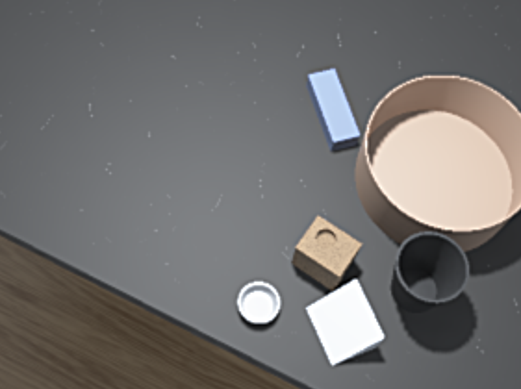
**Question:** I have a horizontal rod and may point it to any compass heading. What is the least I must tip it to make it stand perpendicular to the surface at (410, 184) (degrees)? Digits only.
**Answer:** 90

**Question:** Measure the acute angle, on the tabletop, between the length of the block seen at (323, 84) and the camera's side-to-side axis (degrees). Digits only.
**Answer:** 73

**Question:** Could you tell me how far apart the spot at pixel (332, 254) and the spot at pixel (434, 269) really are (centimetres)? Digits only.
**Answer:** 13.8

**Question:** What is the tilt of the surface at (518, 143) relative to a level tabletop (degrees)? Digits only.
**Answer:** 89

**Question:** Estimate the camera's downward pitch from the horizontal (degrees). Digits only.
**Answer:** 67

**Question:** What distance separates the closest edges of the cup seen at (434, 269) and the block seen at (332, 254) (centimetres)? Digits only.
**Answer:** 4.5

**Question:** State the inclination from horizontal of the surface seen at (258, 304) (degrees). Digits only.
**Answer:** 1

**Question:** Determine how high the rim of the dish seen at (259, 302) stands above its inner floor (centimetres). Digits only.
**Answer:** 1.6

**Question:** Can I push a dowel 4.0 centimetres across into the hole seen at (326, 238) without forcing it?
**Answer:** No.

